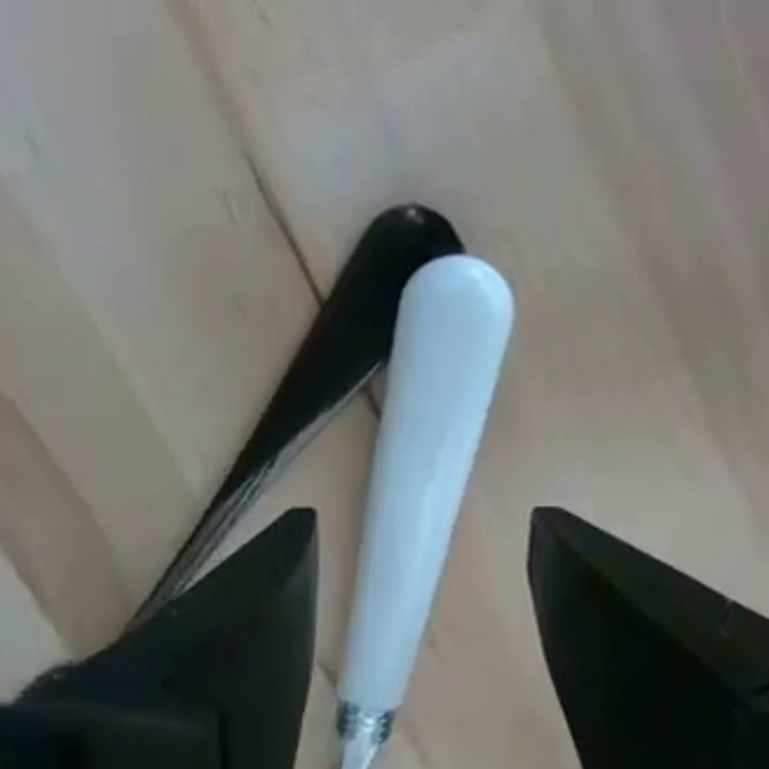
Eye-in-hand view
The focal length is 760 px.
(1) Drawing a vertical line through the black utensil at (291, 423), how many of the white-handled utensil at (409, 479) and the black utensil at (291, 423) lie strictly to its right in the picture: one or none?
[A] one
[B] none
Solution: A
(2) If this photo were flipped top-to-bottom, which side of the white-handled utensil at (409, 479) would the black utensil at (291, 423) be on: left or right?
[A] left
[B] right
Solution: A
